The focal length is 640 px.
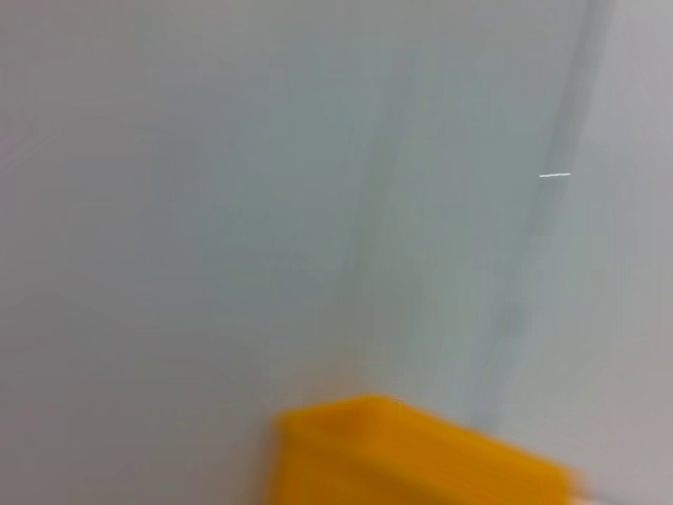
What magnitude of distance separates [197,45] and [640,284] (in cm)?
61.1

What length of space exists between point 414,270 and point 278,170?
0.238m

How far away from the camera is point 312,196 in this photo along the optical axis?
0.455m

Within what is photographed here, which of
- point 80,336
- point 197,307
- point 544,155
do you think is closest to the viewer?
point 80,336

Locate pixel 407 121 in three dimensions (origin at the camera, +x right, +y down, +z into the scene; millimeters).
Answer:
(64, -110, 527)

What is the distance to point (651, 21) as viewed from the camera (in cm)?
74.6

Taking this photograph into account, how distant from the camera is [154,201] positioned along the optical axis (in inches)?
13.64

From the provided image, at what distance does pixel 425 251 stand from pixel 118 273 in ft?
1.137

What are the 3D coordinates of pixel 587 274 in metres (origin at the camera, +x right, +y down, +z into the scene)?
(0.312, 0.023, 0.780)

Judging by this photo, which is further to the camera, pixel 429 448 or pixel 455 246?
pixel 455 246

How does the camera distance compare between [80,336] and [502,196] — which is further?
[502,196]

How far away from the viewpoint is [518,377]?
82.1 centimetres

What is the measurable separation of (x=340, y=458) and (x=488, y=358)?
458mm

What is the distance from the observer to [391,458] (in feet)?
1.804

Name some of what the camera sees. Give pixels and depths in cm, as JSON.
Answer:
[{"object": "yellow bin", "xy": [421, 452], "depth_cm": 53.7}]

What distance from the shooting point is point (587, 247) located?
780 mm

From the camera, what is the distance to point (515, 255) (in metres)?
0.824

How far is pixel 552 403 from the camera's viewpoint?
2.620 feet
